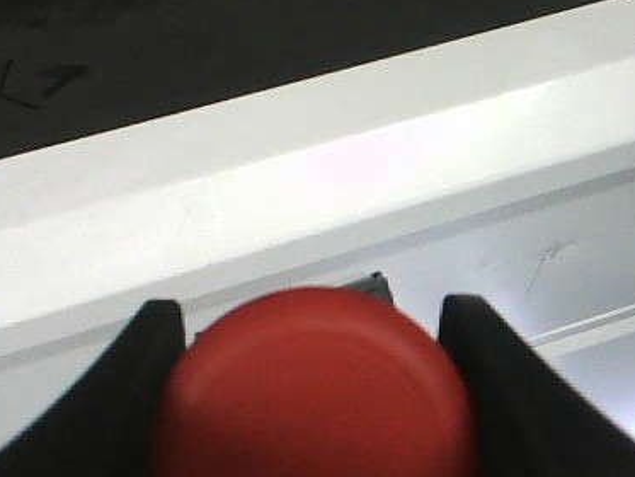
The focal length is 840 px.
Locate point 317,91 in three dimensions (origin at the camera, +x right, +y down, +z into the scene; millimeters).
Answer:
(0, -52, 296)

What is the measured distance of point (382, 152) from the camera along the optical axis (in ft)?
0.945

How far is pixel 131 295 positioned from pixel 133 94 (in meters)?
0.092

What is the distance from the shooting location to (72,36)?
34.3cm

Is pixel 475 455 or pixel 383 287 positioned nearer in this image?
pixel 475 455

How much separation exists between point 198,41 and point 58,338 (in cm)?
13.3

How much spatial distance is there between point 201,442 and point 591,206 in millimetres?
292

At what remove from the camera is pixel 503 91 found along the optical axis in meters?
0.295

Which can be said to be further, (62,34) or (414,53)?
(62,34)

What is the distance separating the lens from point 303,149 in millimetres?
285

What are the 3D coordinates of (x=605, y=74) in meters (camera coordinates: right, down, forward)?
(0.104, -0.059, 0.300)

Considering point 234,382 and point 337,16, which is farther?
point 337,16

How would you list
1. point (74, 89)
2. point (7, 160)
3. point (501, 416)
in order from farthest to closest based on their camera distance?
1. point (74, 89)
2. point (7, 160)
3. point (501, 416)

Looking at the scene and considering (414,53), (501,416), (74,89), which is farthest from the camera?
(74,89)

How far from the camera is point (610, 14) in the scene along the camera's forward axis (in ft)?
1.023

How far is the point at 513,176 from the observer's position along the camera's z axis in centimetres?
29.7

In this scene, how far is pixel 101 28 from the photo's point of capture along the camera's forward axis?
0.345 m

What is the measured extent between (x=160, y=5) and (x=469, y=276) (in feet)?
0.588

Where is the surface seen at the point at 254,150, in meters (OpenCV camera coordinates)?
(-0.021, -0.030, 0.284)

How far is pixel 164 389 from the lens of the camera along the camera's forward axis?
101 millimetres

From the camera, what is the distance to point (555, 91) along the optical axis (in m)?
0.298

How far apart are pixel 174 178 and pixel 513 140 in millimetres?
119

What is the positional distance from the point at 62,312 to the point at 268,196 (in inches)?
2.94
